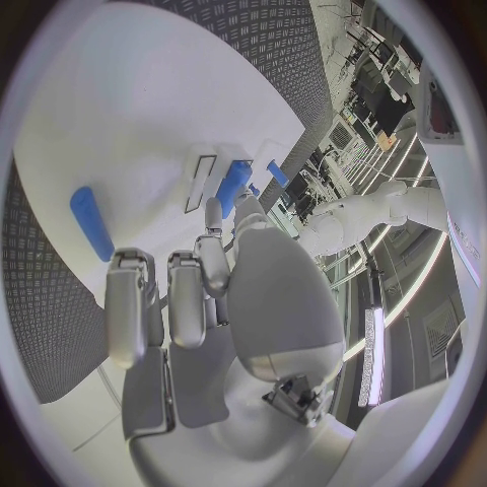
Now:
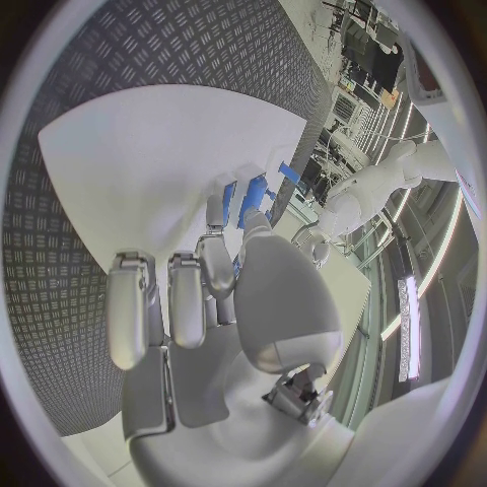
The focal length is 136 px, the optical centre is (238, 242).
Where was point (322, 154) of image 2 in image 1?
[311, 172]
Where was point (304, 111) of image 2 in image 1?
[306, 118]
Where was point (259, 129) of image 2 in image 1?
[255, 110]
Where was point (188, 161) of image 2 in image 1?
[161, 108]
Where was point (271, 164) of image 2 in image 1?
[260, 157]
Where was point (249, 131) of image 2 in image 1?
[243, 106]
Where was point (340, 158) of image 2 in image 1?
[328, 180]
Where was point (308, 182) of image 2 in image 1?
[293, 195]
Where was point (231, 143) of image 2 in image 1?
[220, 110]
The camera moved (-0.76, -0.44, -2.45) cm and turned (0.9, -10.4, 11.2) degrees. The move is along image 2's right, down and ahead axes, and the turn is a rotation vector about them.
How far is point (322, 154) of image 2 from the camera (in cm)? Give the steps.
Same point in image 1: (311, 172)
Lens distortion: too large to triangulate
Depth: about 66.2 cm
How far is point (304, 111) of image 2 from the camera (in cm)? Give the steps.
Same point in image 1: (306, 118)
Lens distortion: too large to triangulate
Depth: about 21.6 cm
